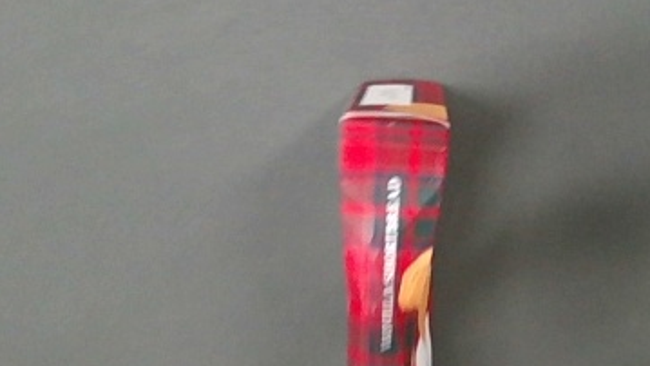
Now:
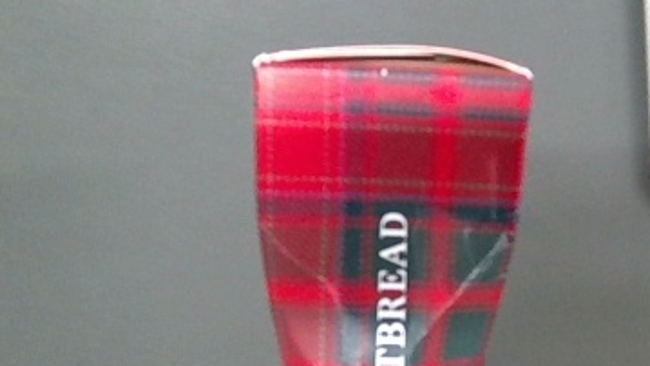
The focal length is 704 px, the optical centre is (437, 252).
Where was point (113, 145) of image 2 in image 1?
[213, 117]
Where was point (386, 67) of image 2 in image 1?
moved
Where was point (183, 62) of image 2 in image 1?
out of view
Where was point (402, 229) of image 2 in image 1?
moved
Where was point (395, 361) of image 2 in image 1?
moved
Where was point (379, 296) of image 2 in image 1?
moved
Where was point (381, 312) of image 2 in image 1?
moved
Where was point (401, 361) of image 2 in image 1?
moved
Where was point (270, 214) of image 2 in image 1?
moved
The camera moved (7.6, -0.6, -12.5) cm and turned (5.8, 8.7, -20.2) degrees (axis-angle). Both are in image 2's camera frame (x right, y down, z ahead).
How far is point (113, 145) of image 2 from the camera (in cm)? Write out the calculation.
In image 1: (213, 117)
Lens distortion: small
Corrected for the turn = (213, 117) rotated by (-5.8, -8.7, 20.2) degrees = (148, 93)
Disparity in y = 93 − 145 = -52 px
Pixels from centre = 93 − 252 = -159 px
Depth = (focal length × move down − pixels from centre × move ahead) ÷ disparity = (704 × (-0.6) − (-159) × (-12.5)) ÷ (-52) = (-422.4 − 1987.5) ÷ (-52) = -2409.9 ÷ (-52) = 46.3 cm
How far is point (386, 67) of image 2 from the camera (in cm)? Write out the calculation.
In image 1: it moved, so can't triangulate
Depth by eye ≈ 10.0 cm
